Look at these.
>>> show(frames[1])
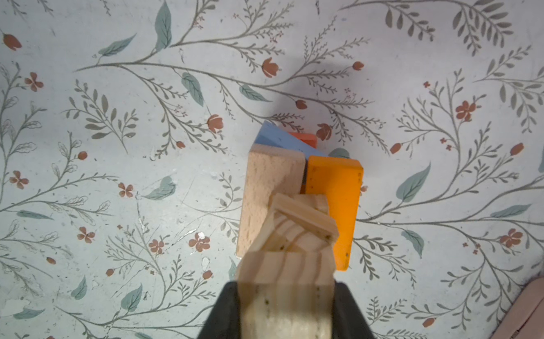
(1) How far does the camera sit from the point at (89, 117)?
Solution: 20.2 centimeters.
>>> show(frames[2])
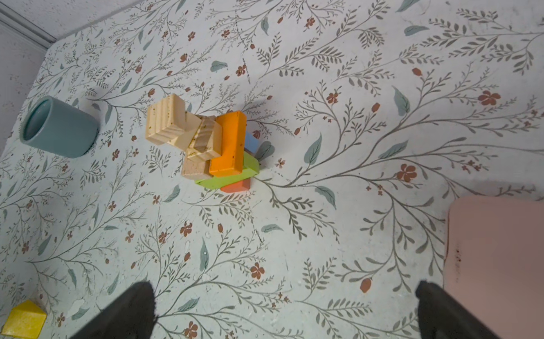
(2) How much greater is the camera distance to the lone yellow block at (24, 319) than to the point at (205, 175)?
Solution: 12.2 centimeters.
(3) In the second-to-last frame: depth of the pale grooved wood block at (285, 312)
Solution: 8.7 centimeters.
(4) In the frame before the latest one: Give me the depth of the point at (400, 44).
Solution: 16.7 centimeters.
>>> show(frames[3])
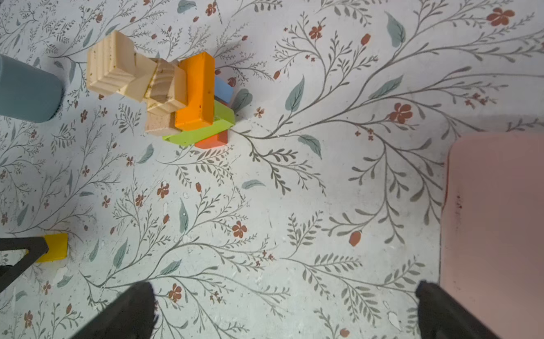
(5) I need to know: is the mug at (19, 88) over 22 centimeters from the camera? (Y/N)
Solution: Y.
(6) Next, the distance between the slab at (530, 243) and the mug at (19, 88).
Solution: 55.1 centimeters.
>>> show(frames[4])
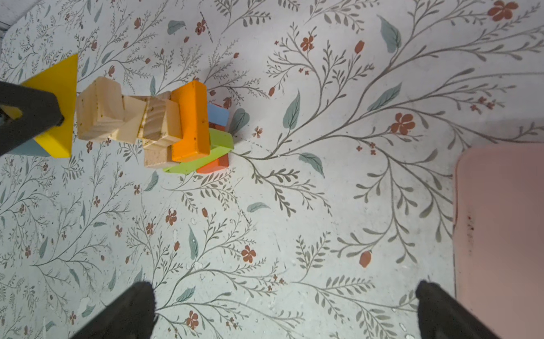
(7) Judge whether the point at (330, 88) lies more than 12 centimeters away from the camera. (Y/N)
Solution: Y.
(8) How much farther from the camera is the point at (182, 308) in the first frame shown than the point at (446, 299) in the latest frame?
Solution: 17.3 centimeters.
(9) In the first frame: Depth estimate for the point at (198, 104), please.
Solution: 19.2 centimeters.
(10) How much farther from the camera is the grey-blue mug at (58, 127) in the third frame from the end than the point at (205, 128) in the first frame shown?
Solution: 22.7 centimeters.
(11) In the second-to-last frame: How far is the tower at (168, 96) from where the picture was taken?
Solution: 21.2 centimeters.
